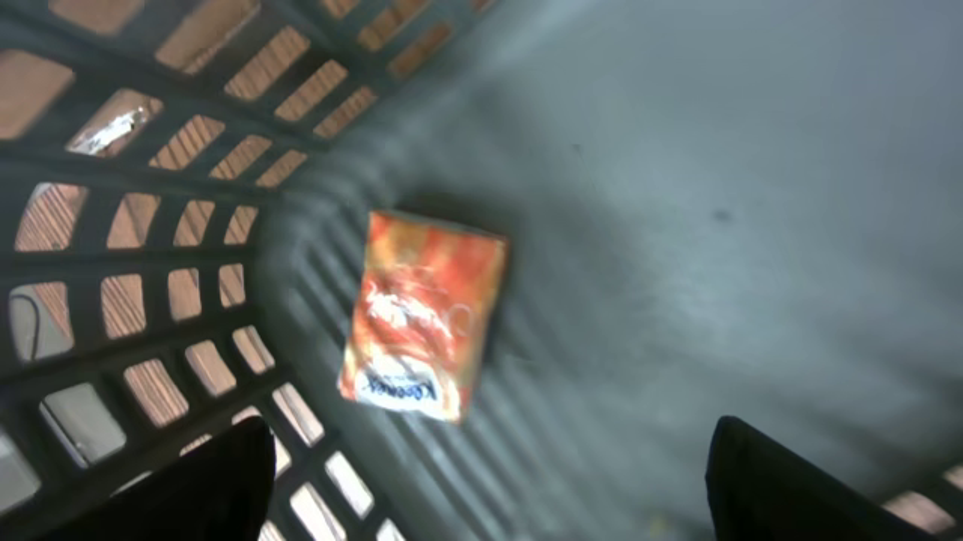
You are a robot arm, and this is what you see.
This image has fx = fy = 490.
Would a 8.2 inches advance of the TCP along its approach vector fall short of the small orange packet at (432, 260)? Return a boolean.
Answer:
false
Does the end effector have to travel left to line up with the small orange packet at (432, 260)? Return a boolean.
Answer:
true
